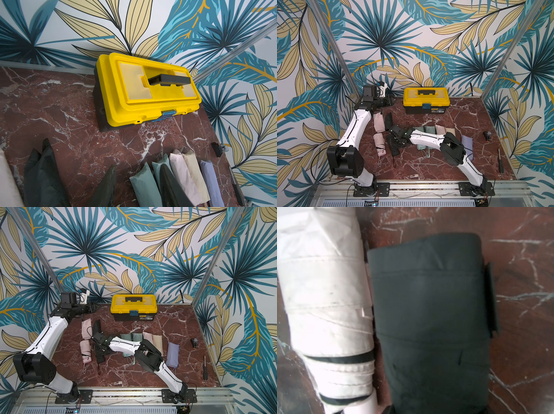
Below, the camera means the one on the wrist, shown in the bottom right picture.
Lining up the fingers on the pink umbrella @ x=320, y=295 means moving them 0.07 meters left and 0.06 meters up.
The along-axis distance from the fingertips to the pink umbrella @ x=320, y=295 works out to 0.03 meters.
